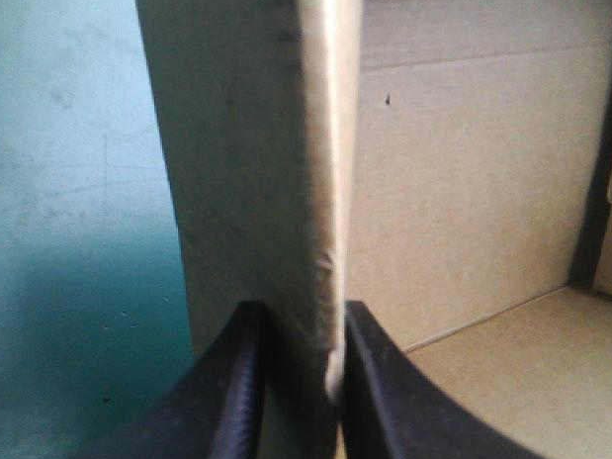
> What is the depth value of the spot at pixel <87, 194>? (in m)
It's about 0.330 meters away.
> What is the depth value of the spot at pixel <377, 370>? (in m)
It's about 0.086 meters away.
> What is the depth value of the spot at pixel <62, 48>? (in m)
It's about 0.342 meters away.
